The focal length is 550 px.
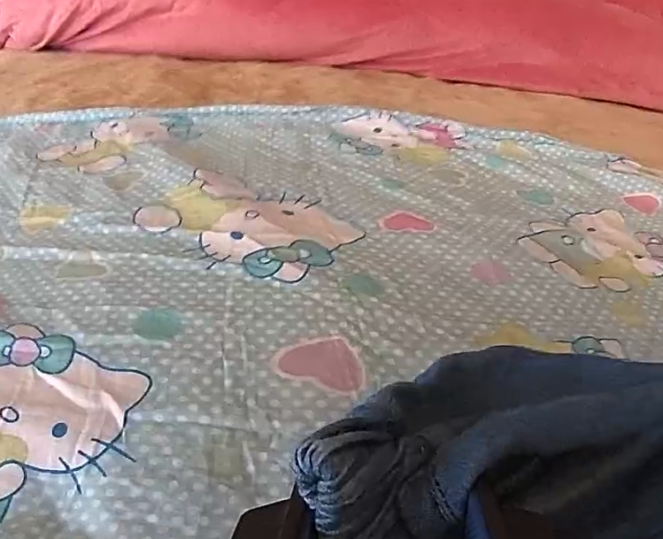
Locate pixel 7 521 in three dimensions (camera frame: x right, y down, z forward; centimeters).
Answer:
(-12.2, 8.6, 15.7)

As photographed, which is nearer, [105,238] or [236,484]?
[236,484]

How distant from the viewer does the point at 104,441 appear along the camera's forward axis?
0.190 m

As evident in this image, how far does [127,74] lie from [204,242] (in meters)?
0.352

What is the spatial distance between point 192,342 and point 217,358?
15mm

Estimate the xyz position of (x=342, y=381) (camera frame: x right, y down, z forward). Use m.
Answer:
(0.004, 0.047, 0.223)

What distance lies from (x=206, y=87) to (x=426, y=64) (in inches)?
9.70

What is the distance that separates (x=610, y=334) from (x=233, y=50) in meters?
0.498

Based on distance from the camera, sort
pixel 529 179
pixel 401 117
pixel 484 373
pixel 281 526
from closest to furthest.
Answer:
pixel 281 526 < pixel 484 373 < pixel 529 179 < pixel 401 117

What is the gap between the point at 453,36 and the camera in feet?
1.897

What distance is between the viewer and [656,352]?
0.250 meters

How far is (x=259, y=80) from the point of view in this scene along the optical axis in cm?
52.7

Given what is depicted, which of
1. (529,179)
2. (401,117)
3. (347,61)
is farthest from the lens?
(347,61)

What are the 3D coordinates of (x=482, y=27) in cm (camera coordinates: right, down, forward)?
(17.0, -29.1, 58.3)

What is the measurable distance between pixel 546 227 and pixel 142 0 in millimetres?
521

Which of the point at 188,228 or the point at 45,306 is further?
the point at 188,228

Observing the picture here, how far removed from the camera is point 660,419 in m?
0.146

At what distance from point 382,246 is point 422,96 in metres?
0.272

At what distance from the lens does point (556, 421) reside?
13.5 centimetres

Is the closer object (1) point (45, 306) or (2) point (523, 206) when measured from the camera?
(1) point (45, 306)

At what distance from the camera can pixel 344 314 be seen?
0.832 ft

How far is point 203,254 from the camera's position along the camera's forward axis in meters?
0.284

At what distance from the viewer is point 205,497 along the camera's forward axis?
0.176 metres
